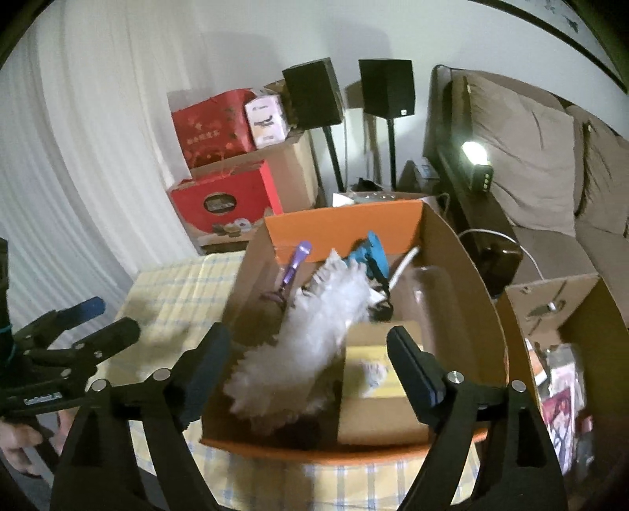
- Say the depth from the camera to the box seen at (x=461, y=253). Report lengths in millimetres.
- roughly 226 mm
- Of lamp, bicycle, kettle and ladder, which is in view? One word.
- Lamp
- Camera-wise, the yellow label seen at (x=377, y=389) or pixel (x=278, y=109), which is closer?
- the yellow label seen at (x=377, y=389)
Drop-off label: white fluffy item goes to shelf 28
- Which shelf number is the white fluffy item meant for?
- The white fluffy item should go to shelf 28.
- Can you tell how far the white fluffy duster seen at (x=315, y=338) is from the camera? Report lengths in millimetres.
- roughly 188 mm
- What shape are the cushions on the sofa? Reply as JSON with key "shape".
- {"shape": "square"}
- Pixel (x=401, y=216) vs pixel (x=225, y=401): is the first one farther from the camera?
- yep
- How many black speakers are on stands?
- Two speakers
